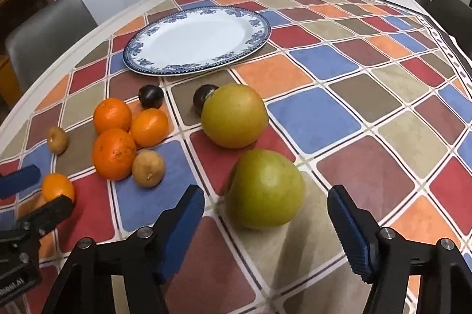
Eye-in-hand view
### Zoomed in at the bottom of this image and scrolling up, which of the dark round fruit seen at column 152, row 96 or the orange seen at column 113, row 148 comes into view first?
The orange.

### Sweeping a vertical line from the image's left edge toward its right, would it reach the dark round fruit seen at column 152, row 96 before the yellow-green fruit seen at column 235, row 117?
Yes.

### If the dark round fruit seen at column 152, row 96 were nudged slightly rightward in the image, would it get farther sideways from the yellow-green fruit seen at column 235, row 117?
No.

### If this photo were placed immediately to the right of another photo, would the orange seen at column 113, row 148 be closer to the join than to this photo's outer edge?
Yes.

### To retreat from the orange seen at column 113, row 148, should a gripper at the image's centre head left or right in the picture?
Right.

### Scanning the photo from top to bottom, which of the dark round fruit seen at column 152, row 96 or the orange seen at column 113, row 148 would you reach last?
The orange.

